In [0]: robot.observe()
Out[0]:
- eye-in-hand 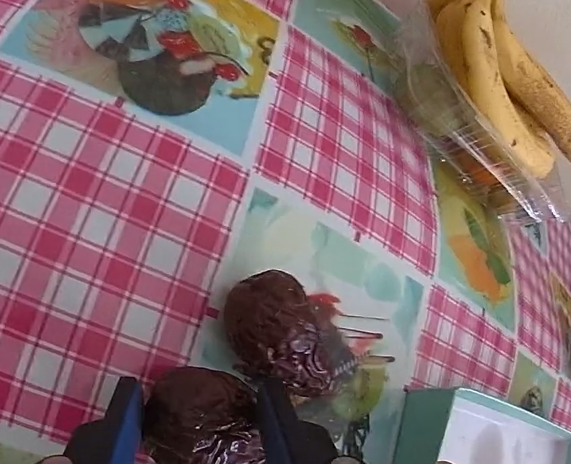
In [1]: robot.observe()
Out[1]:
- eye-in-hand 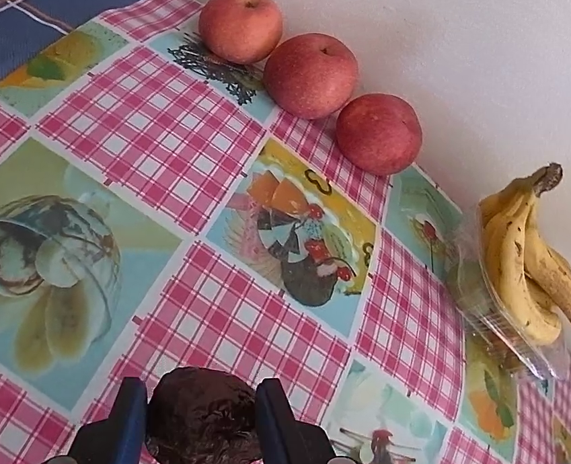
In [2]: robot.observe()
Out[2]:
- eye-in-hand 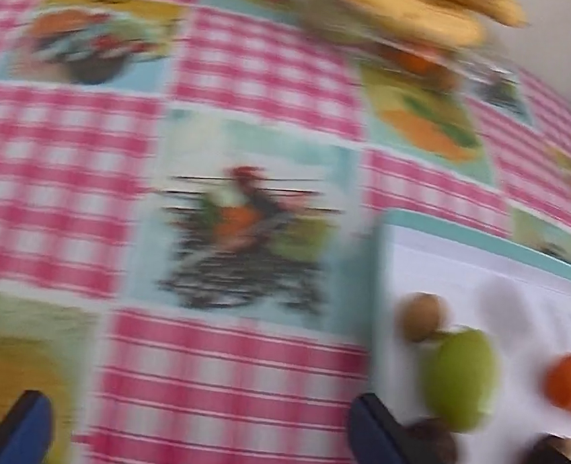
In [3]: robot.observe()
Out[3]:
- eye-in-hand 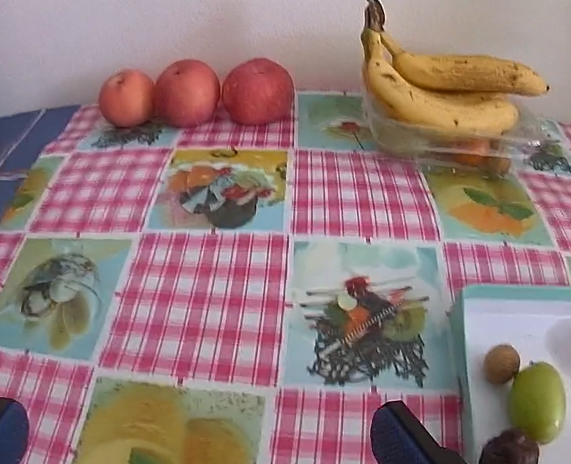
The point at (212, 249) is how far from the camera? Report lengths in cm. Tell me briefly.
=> Somewhere near 31.4 centimeters.
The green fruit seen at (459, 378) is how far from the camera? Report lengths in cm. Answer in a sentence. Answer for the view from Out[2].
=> It's roughly 16.6 centimeters from the lens.
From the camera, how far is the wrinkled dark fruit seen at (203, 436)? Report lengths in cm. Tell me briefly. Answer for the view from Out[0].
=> About 10.4 centimeters.
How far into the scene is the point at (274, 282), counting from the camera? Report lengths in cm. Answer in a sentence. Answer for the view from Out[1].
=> It's roughly 24.9 centimeters from the lens.
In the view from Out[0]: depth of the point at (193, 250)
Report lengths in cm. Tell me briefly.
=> Close to 14.9 centimeters.
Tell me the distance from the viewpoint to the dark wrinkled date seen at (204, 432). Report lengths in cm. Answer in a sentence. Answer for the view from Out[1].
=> It's roughly 10.5 centimeters from the lens.
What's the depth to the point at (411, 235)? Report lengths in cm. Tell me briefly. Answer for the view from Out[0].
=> Approximately 22.3 centimeters.
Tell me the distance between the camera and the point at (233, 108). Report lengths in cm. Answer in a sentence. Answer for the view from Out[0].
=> I'd say 17.8 centimeters.
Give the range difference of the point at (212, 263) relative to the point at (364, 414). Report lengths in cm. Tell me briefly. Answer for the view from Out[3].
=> 7.8 centimeters more distance.
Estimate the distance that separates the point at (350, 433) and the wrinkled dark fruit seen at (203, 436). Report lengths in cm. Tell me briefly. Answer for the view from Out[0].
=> Just about 9.1 centimeters.
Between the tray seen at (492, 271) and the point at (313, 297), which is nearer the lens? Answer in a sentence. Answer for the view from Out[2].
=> The closer one is the point at (313, 297).
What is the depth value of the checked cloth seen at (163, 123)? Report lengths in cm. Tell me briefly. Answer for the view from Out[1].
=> 25.9 centimeters.
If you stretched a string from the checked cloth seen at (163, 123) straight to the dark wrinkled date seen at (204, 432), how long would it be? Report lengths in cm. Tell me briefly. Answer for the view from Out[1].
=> Around 20.9 centimeters.
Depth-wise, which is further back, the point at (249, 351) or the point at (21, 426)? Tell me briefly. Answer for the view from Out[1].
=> the point at (249, 351)
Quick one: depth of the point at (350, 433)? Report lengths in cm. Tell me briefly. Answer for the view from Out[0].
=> Roughly 17.0 centimeters from the viewpoint.
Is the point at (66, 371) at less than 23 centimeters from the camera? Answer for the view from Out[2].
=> Yep.
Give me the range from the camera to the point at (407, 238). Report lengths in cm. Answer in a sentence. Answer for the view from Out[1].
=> It's 36.2 centimeters away.
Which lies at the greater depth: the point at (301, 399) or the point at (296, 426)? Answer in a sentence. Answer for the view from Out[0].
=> My answer is the point at (301, 399).
